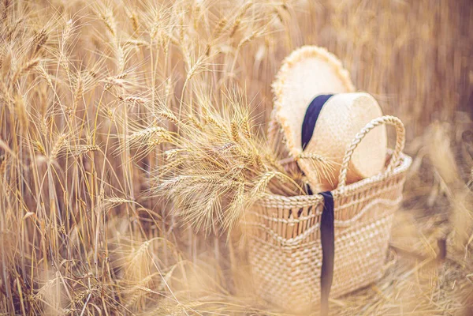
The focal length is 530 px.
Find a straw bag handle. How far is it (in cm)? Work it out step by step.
Pixel: (363, 133)
Opposite edges: (338, 175), (402, 123)
Span in the image = √((402 − 338)² + (175 − 123)²) = 82 px
Actual span ≈ 15.4 cm
Distance = focal length × actual span / span in the image = 530 × 15.4 / 82 = 99.5 cm
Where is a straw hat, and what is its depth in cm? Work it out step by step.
Pixel: (326, 118)
Opposite edges: (293, 52), (356, 180)
Span in the image = √((356 − 293)² + (180 − 52)²) = 143 px
Actual span ≈ 29.0 cm
Distance = focal length × actual span / span in the image = 530 × 29.0 / 143 = 107.5 cm
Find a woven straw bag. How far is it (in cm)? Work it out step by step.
Pixel: (302, 233)
Opposite edges: (258, 291), (411, 160)
Span in the image = √((411 − 258)² + (291 − 160)²) = 201 px
Actual span ≈ 38.3 cm
Distance = focal length × actual span / span in the image = 530 × 38.3 / 201 = 101.0 cm
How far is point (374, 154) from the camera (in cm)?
110.5
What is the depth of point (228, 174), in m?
0.908
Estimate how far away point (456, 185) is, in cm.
138.1
